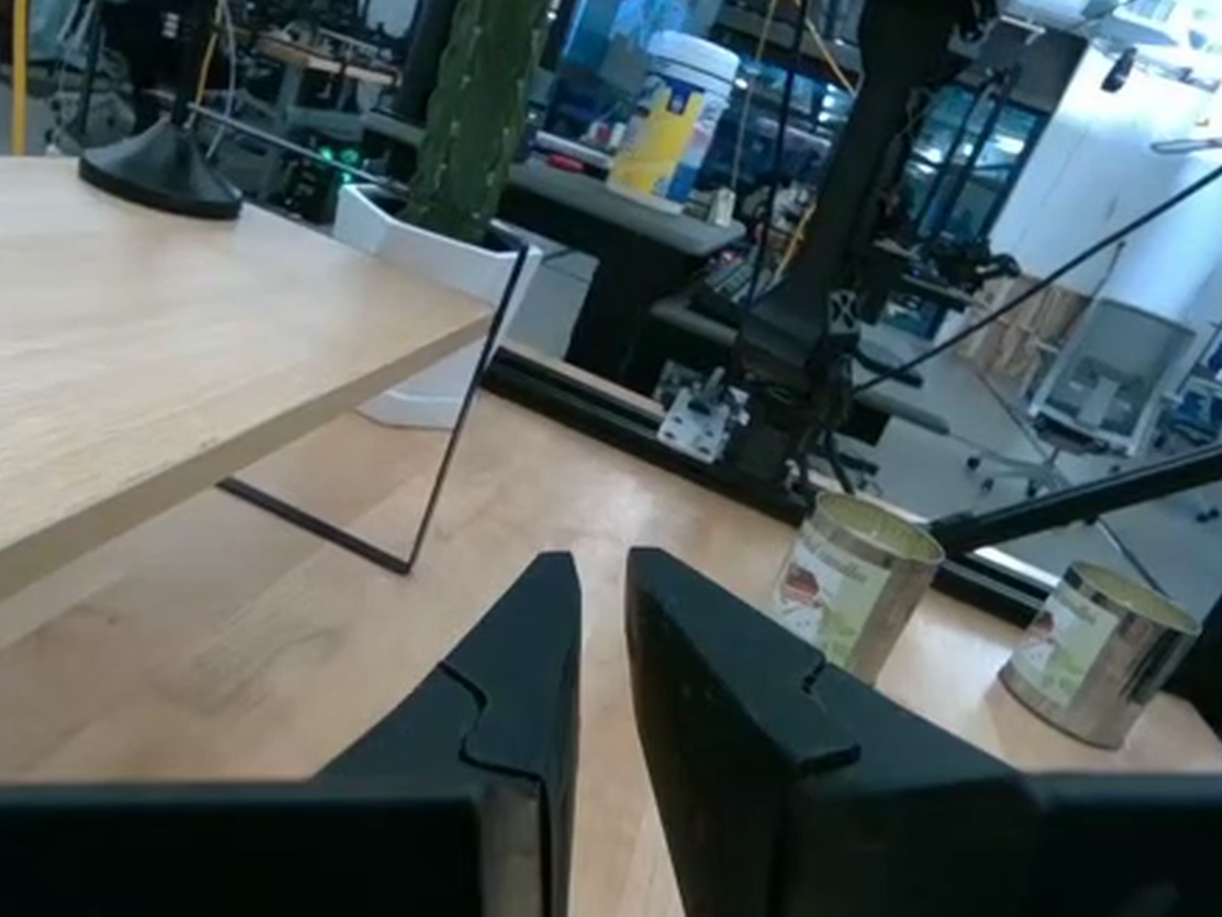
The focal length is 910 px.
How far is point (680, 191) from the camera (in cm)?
123.7
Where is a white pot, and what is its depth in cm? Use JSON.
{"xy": [437, 250], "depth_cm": 57.1}
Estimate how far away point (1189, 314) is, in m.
4.363
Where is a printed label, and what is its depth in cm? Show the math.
Location: (1072, 627)
Opposite edges: (1036, 687), (1090, 602)
Apparent size = √((1090 − 1036)² + (687 − 602)²) = 101 px
True size ≈ 6.3 cm
Distance = focal length × true size / apparent size = 910 × 6.3 / 101 = 56.8 cm
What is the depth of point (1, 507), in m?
0.160
